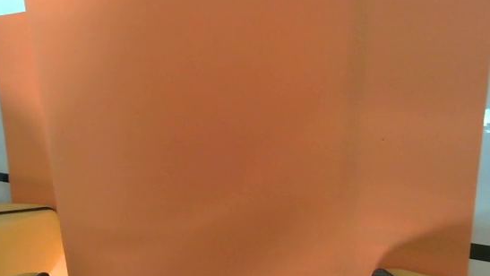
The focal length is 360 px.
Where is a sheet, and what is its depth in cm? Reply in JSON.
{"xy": [221, 119], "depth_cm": 10.0}
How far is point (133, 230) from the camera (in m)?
0.12
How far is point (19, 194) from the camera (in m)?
0.15
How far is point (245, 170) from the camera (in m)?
0.10
